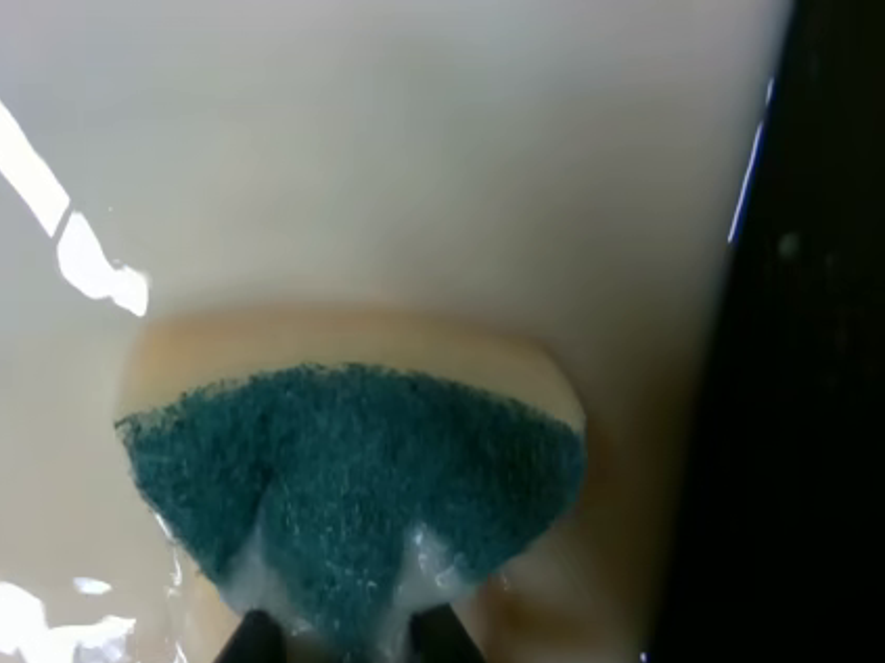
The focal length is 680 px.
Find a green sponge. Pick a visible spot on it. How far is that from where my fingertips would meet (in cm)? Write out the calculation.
Where the fingertips would meet: at (347, 618), depth ≈ 9.5 cm
Green sponge: at (354, 482), depth ≈ 7.9 cm
Ahead = object depth − fingertip depth = 7.9 − 9.5 = -1.6 cm
Right of the fingertips ≈ 0.1 cm
Down from the fingertips ≈ -2.2 cm
Straight-line distance = √(ahead² + right² + down²) = √((-1.6)² + 0.1² + (-2.2)²) = 2.7 cm
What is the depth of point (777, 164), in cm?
9.0
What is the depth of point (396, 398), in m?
0.078
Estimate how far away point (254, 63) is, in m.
0.090
